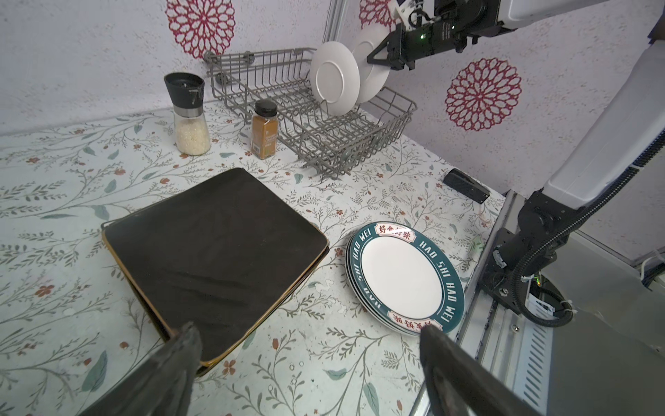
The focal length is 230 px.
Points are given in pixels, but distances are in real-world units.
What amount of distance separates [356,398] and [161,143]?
0.530 m

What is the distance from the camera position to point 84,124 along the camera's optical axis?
46.7 centimetres

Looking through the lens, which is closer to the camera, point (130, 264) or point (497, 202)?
point (130, 264)

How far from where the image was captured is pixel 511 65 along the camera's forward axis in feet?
1.884

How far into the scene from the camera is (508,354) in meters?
0.338

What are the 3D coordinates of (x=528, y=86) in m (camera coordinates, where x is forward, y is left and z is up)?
(0.567, -0.528, 0.274)

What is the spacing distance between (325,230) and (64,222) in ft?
1.256

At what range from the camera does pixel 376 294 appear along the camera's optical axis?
0.338 metres

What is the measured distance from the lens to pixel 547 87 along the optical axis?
547 millimetres

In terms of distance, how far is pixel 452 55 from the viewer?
647mm

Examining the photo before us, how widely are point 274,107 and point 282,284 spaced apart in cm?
32.7

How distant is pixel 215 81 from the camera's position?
65.4 cm

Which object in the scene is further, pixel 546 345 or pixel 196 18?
pixel 196 18

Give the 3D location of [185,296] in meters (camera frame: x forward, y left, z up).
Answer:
(0.244, 0.133, -0.089)

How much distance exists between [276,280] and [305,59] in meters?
0.810

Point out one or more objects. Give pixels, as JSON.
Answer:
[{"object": "grey wire dish rack", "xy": [324, 137]}]

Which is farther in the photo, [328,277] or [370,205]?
[370,205]

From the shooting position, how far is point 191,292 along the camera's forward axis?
0.249m
